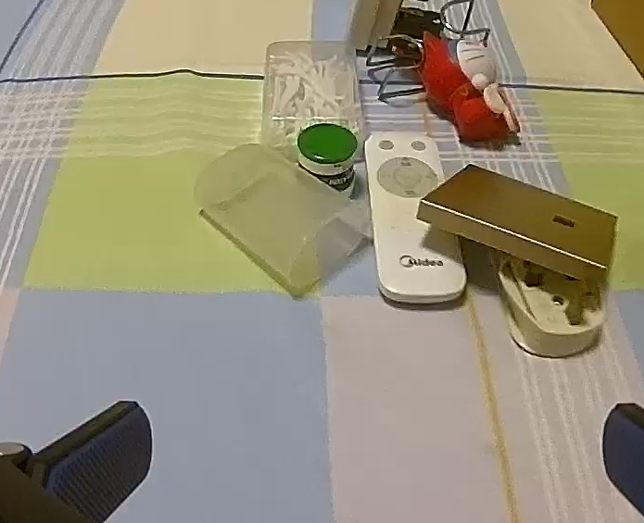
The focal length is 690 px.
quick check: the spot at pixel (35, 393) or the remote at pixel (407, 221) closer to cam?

spot at pixel (35, 393)

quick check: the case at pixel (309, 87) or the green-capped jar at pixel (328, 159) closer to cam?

green-capped jar

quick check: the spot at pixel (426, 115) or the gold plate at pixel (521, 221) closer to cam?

gold plate at pixel (521, 221)

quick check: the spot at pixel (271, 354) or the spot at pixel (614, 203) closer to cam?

spot at pixel (271, 354)

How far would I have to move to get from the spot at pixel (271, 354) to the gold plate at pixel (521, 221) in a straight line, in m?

0.128

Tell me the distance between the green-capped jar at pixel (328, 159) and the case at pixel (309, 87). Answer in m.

0.077

